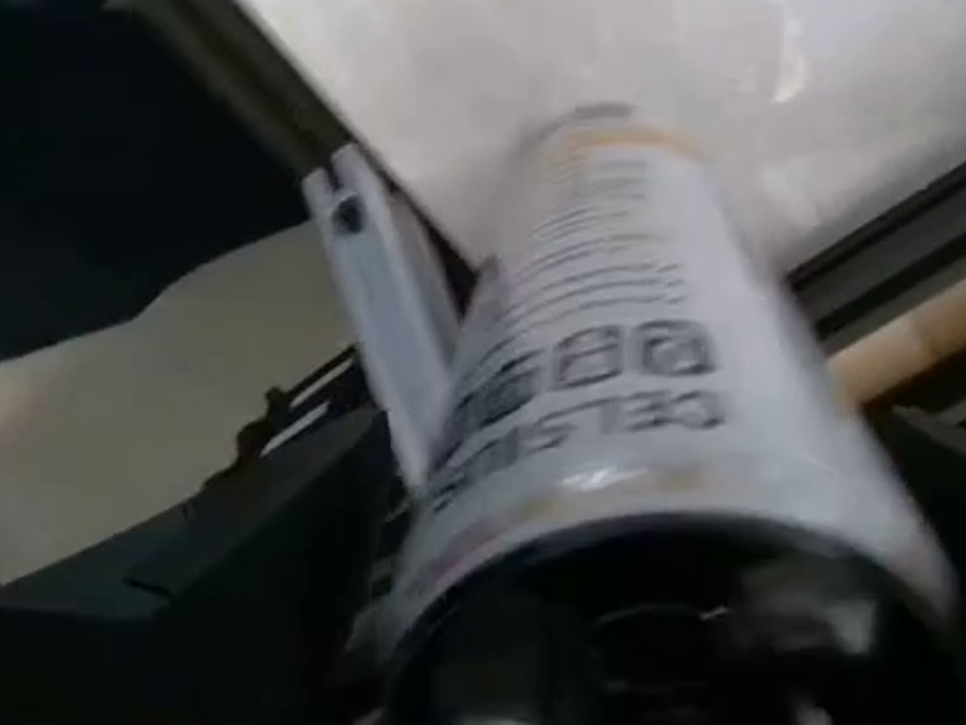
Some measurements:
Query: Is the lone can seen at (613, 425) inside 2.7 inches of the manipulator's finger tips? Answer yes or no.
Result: Yes.
